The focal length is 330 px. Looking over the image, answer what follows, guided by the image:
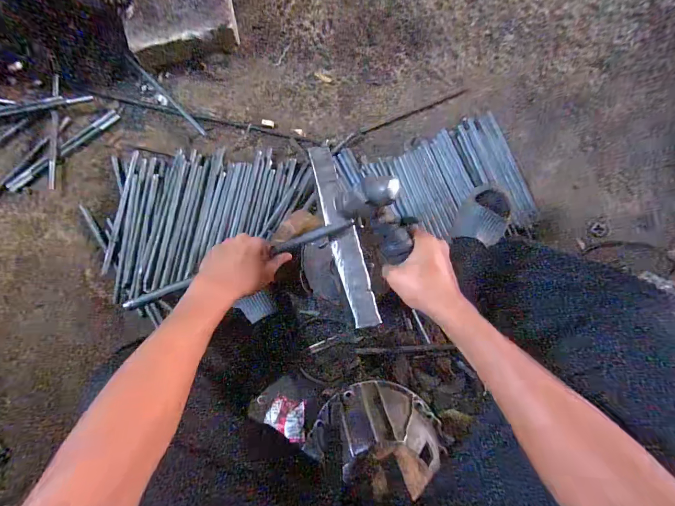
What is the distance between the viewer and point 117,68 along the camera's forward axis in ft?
3.000

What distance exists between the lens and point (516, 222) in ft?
2.965

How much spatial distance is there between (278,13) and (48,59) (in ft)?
2.131

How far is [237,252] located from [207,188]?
49.5cm

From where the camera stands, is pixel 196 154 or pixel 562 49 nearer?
pixel 196 154

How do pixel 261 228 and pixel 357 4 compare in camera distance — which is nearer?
pixel 261 228

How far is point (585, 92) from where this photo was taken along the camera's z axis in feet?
2.983

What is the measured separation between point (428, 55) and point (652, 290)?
90.4 cm

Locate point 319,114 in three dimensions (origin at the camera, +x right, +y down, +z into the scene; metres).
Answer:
(-0.053, -0.400, 0.941)

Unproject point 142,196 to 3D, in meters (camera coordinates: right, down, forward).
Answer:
(-0.513, -0.148, 0.860)

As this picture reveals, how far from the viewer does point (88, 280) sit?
85.1 cm

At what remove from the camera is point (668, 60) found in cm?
105.0

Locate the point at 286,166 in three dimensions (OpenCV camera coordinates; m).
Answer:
(-0.138, -0.234, 0.883)

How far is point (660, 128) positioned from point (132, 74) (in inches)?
62.84

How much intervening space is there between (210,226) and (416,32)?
2.726 feet

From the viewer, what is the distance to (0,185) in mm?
886

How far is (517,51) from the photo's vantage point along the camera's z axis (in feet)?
3.282

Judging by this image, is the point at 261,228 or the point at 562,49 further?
the point at 562,49

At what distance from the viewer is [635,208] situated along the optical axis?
907 millimetres

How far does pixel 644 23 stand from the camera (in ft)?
3.351

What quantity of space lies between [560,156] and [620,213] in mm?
244
